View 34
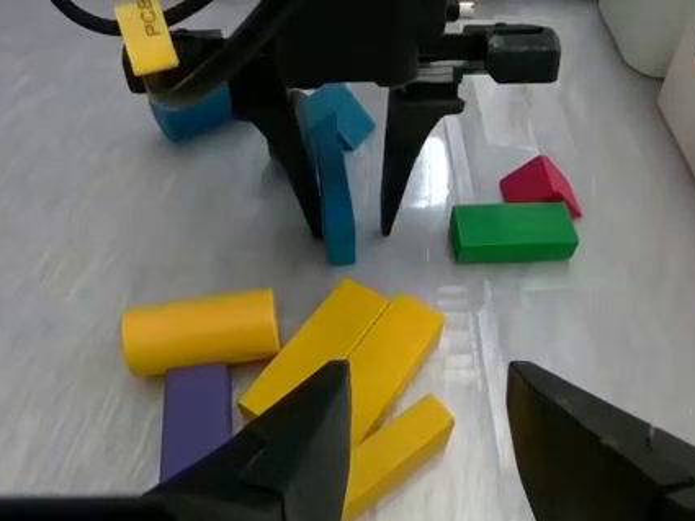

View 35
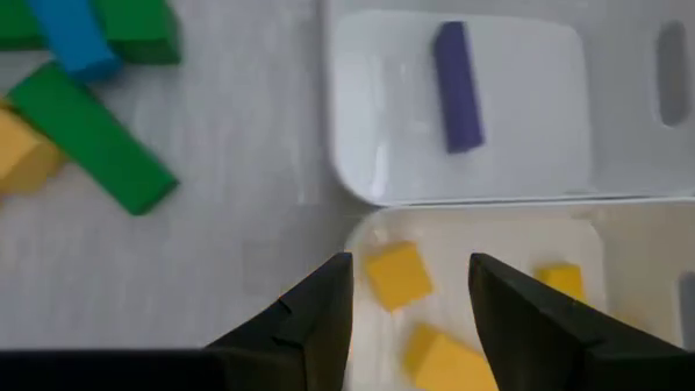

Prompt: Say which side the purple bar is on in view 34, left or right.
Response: Left

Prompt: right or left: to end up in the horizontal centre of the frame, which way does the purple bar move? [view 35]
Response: Left

